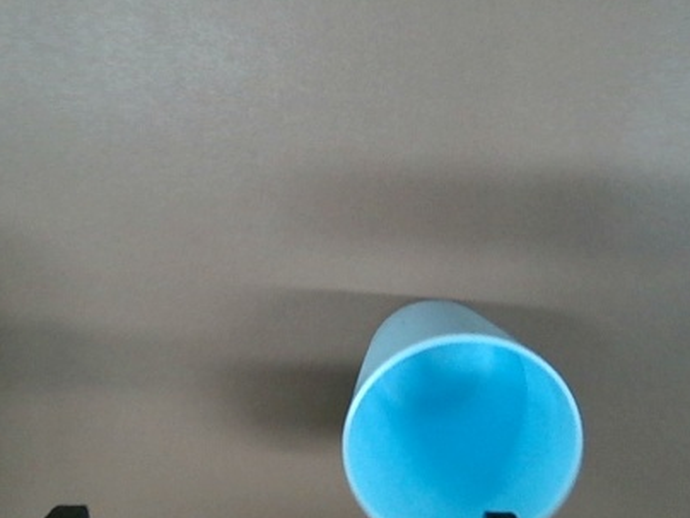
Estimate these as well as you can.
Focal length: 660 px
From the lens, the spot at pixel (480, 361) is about 29.0 centimetres away.
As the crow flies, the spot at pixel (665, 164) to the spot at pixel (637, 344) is 7.7 centimetres.
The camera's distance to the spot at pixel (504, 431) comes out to 26.5 centimetres.
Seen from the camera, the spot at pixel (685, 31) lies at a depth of 26.4 centimetres.
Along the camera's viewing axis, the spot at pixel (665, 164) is 27.4 centimetres out.
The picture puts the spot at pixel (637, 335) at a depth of 28.9 centimetres.
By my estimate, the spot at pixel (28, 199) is 27.7 centimetres from the camera.
